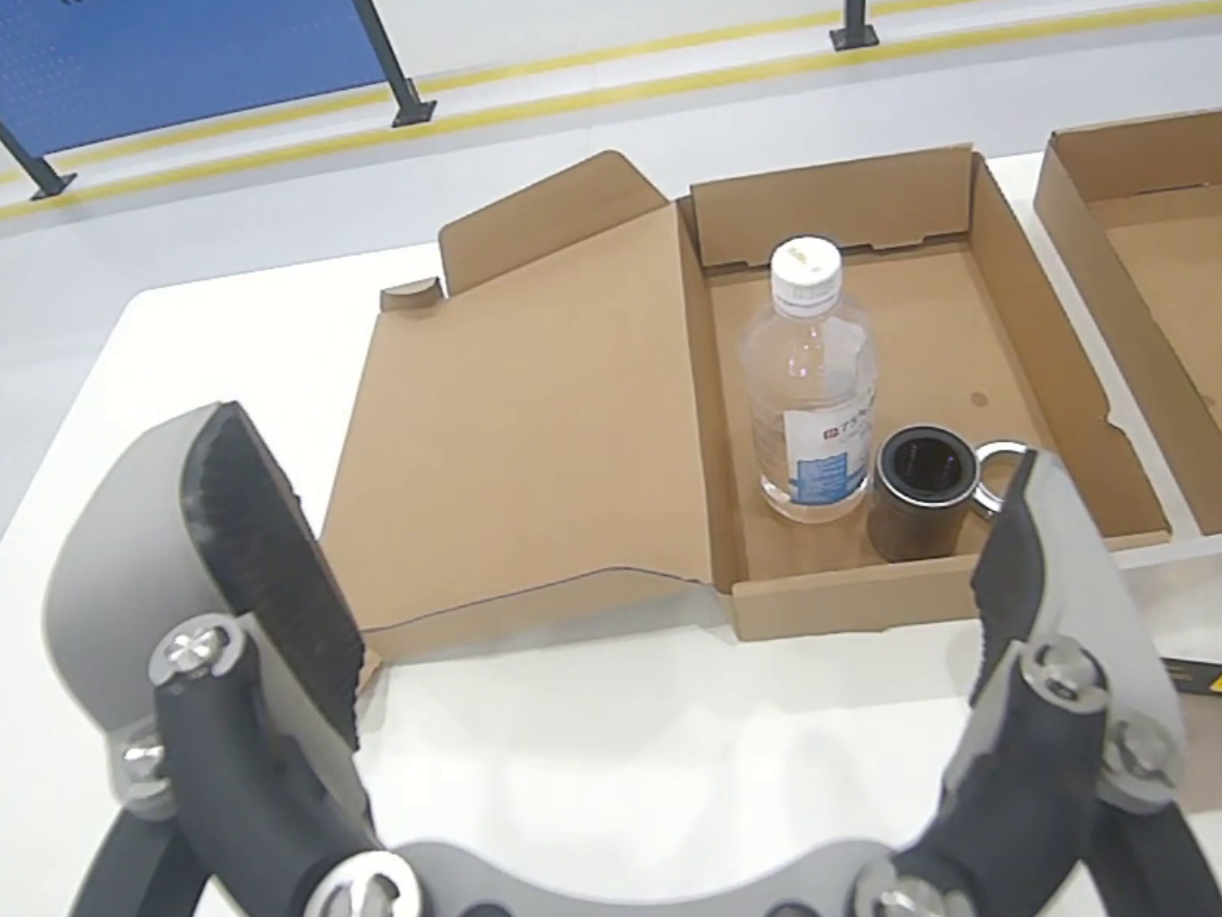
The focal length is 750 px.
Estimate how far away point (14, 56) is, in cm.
243.4
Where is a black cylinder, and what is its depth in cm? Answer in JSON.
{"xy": [923, 491], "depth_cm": 38.3}
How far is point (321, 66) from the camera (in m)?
2.479
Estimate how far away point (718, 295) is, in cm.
57.2
